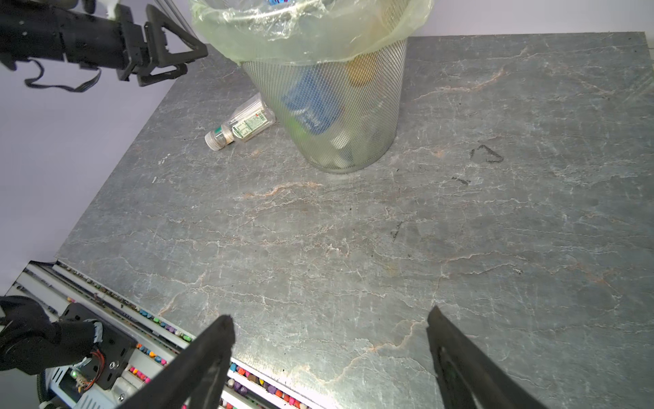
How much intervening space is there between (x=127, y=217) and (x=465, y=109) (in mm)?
767

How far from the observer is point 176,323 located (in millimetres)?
403

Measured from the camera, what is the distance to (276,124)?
1.777 feet

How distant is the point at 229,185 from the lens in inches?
19.73

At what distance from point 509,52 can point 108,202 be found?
970mm

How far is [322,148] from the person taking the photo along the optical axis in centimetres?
37.3

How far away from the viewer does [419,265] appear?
0.348 meters

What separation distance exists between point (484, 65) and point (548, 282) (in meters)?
0.395

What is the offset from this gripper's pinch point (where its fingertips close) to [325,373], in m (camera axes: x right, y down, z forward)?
(-0.007, 0.181, 0.226)

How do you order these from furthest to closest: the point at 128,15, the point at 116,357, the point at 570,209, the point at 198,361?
the point at 116,357 → the point at 570,209 → the point at 128,15 → the point at 198,361

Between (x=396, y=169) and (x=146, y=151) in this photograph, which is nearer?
(x=396, y=169)

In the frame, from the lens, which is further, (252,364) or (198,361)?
(252,364)

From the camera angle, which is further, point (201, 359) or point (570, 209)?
point (570, 209)

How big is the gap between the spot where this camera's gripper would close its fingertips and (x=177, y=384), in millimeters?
52

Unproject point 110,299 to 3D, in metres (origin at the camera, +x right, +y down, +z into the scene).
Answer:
(-0.439, 0.191, 0.456)

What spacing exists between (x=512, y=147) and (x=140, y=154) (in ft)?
2.812

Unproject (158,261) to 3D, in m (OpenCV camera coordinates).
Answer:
(-0.349, 0.122, 0.464)

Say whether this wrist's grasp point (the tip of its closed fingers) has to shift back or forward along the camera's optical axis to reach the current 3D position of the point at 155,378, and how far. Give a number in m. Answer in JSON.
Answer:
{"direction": "back", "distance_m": 0.029}

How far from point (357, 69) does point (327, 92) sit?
0.042 metres

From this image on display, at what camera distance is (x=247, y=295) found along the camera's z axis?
391 mm

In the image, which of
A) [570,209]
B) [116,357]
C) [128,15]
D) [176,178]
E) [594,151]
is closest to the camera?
[128,15]

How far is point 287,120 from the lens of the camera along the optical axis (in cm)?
33.8

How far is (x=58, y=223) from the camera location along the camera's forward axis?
21.71 inches

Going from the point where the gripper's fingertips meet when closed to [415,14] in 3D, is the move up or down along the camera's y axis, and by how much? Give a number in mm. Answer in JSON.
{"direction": "up", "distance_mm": 220}

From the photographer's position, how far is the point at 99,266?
0.497m

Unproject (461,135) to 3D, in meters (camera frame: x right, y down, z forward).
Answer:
(0.238, -0.105, 0.419)

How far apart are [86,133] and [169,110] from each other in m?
0.193
